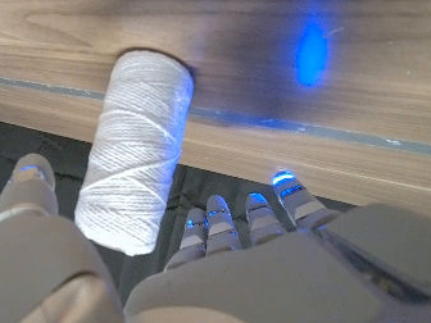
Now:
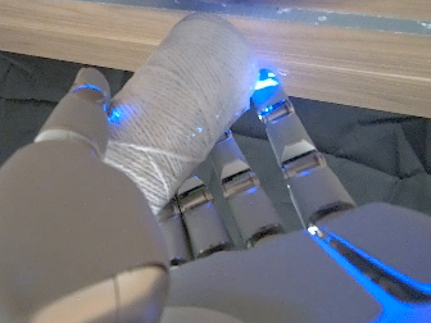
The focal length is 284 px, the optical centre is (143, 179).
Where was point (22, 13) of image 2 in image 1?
[57, 104]
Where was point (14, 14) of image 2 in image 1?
[51, 105]
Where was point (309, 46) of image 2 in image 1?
[298, 150]
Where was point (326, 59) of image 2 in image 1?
[317, 161]
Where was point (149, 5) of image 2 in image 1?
hidden
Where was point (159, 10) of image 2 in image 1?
hidden
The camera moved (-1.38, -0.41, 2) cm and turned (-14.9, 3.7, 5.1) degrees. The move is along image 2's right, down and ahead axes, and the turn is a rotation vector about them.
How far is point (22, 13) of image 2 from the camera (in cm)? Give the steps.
In image 1: (57, 104)
Lens distortion: small, but non-square pixels can throw off triangulation
Depth by eye ~ 27.6 cm
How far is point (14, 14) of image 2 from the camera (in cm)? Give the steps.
In image 1: (51, 105)
Lens distortion: small, but non-square pixels can throw off triangulation
Depth by eye ~ 28.5 cm
